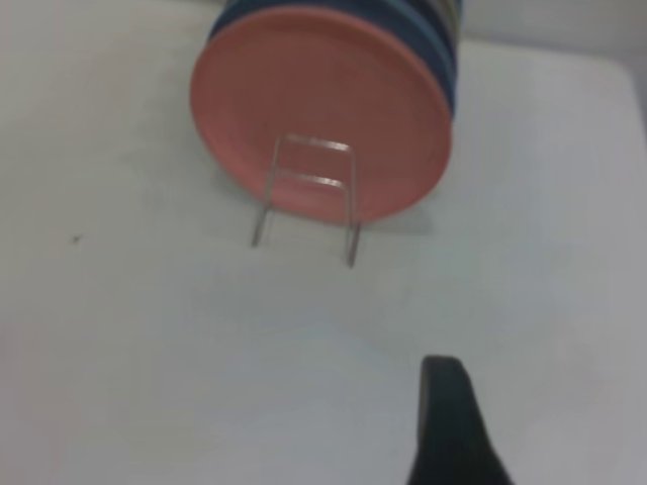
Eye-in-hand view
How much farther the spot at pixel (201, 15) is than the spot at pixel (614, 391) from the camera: 0.200 meters.
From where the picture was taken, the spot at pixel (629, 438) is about 0.452 meters away.
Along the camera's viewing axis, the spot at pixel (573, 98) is 0.641 meters out.
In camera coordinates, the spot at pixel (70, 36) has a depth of 0.641 meters.
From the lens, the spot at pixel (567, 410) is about 0.460 meters away.
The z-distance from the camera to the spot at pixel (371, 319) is 0.490 meters.
